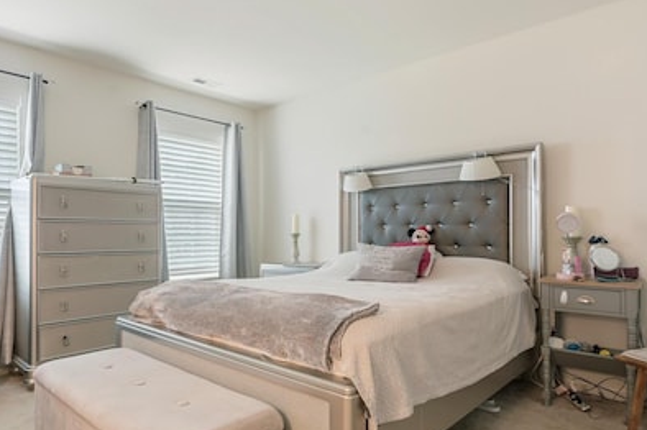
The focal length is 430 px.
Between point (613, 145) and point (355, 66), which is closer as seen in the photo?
point (613, 145)

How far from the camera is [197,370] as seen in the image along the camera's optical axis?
2015mm

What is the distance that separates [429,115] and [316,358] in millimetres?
2965

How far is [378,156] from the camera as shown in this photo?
4.30 metres

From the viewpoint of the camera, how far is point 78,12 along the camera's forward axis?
9.80 feet

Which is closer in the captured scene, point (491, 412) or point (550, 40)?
point (491, 412)

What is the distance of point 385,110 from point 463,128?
814 mm

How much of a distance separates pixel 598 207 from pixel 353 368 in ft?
8.25

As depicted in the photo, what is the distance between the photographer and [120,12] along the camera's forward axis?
3019mm

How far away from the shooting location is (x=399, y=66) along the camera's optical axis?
418cm

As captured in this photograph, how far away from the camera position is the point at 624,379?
9.95ft

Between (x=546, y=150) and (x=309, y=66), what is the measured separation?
6.92 feet

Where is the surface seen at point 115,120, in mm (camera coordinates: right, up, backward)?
(-2025, 907, -4053)

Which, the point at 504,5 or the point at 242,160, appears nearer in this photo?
the point at 504,5

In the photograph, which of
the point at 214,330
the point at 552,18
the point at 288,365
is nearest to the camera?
the point at 288,365

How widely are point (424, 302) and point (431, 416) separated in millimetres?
507

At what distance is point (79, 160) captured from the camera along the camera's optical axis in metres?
3.79

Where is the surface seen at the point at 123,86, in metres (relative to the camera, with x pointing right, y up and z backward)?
(-1.97, 1.25, -4.12)

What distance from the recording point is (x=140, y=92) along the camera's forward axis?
425cm

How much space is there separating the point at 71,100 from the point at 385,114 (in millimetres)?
2896

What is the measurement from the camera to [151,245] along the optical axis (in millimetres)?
3623

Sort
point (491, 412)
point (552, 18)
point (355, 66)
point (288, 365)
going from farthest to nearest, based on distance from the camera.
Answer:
point (355, 66)
point (552, 18)
point (491, 412)
point (288, 365)

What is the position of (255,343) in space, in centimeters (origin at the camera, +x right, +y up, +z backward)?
(-30, -55, -180)
